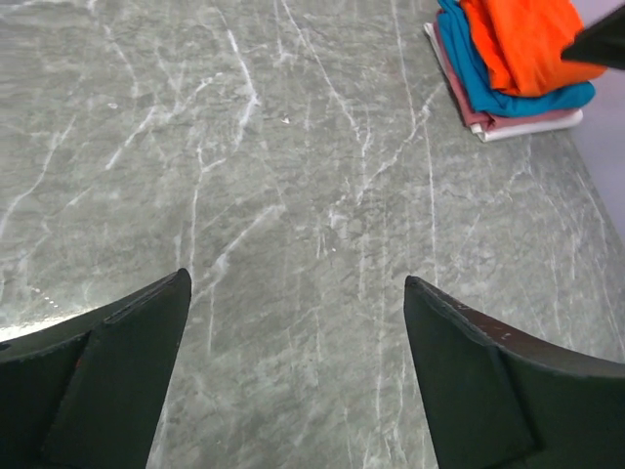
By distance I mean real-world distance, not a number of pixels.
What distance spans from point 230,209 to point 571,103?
585mm

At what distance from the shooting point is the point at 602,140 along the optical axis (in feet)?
2.31

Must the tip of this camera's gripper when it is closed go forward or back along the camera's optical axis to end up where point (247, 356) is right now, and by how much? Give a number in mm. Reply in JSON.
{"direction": "forward", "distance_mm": 187}

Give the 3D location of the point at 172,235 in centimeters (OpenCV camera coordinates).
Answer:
(-12.4, -0.1, 34.2)

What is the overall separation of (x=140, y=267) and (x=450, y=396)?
288 mm

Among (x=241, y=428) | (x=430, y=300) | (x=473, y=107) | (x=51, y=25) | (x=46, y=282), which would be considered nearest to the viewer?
(x=430, y=300)

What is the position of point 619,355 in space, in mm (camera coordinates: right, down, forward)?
(463, 177, 568)

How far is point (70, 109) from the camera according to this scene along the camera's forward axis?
1.111 feet

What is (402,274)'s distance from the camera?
43.9 cm

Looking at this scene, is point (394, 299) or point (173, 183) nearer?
point (173, 183)

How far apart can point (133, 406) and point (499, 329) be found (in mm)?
98

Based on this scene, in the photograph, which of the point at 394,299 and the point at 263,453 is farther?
the point at 394,299

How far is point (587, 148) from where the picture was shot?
0.72 m

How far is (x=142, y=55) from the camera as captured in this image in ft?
1.27

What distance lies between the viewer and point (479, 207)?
53.6 centimetres

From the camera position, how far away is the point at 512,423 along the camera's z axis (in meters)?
0.07

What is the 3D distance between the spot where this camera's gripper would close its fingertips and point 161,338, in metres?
0.05

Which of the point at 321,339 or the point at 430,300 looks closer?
the point at 430,300

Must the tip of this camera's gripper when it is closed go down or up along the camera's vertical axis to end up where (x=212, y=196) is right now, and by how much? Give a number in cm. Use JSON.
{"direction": "up", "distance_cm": 5.6}

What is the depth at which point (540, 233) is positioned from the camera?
0.58 meters

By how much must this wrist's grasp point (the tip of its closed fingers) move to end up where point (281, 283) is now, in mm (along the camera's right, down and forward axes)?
(-23, 28, 223)

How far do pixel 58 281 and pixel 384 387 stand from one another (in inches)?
12.10

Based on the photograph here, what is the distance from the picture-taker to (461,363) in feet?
0.30

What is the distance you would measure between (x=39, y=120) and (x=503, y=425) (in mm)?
394

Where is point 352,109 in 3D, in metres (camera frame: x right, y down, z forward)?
(0.053, -0.163, 0.489)

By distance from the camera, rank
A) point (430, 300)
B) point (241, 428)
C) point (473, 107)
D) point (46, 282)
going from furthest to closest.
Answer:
point (473, 107)
point (241, 428)
point (46, 282)
point (430, 300)

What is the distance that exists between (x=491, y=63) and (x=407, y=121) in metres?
0.14
